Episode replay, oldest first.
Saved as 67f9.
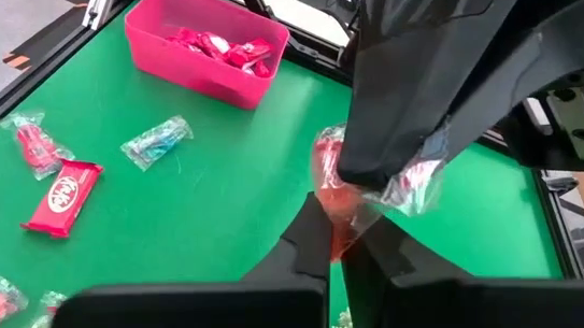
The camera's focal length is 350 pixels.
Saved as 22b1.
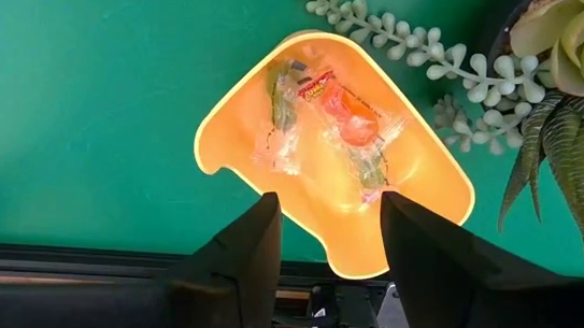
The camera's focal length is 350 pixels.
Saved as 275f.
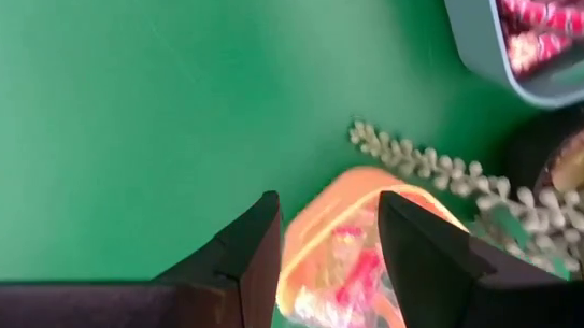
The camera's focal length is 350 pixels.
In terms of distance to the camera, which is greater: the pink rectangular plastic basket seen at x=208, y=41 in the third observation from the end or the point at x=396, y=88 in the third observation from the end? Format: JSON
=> {"estimate": "pink rectangular plastic basket seen at x=208, y=41 in the third observation from the end"}
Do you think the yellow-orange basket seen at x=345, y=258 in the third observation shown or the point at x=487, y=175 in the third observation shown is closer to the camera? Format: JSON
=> {"estimate": "yellow-orange basket seen at x=345, y=258 in the third observation shown"}
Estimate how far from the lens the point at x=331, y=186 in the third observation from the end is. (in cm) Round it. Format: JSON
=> {"estimate_cm": 8}
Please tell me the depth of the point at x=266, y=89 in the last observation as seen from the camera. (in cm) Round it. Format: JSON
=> {"estimate_cm": 21}
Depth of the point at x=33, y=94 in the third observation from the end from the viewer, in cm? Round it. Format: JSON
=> {"estimate_cm": 38}
